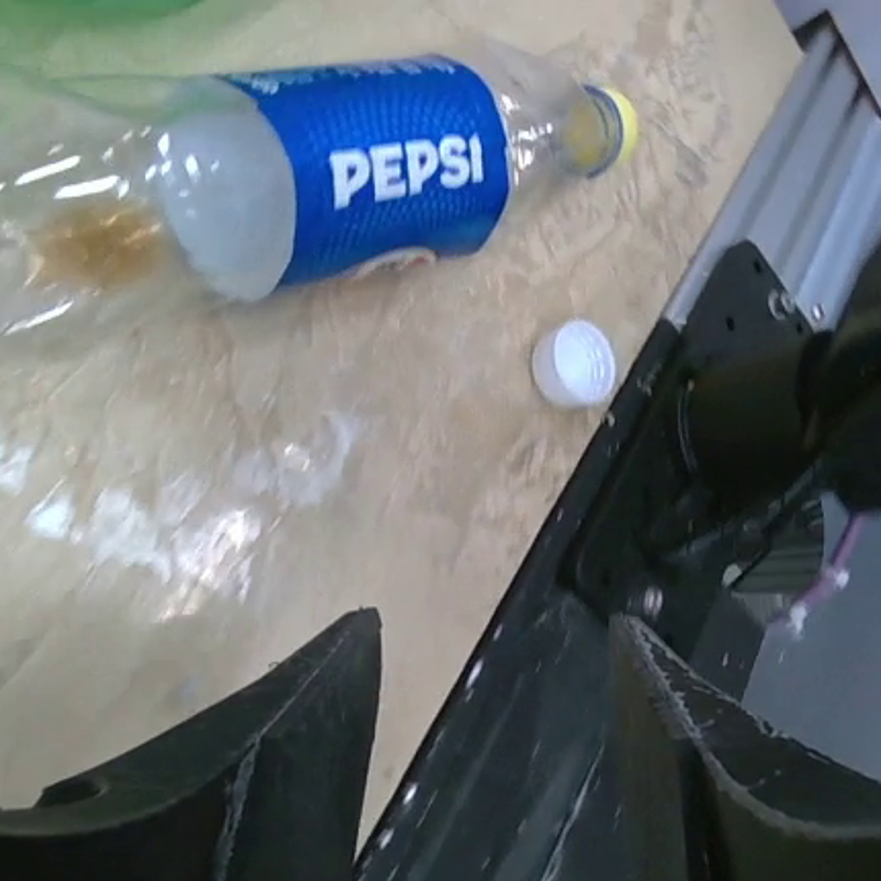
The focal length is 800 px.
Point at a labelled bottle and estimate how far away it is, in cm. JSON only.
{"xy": [87, 205], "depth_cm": 15.6}
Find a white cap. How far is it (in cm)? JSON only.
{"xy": [574, 369], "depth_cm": 29.1}
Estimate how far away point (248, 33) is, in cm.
23.6
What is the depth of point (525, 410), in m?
0.292
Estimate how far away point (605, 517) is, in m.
0.298
